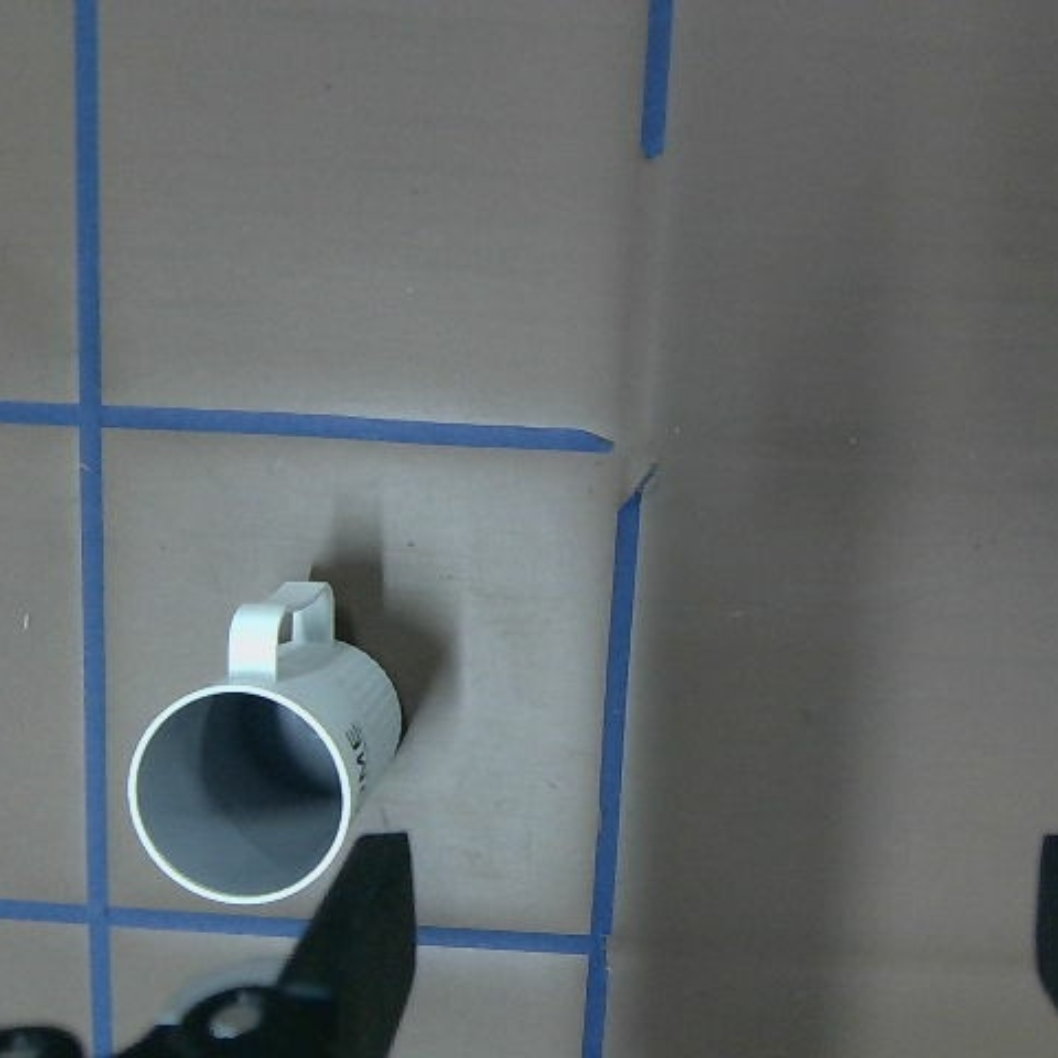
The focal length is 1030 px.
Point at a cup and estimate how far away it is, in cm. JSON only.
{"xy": [252, 772], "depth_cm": 46.0}
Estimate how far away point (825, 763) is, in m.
0.48
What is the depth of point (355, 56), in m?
0.43
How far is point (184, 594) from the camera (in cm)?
46.6
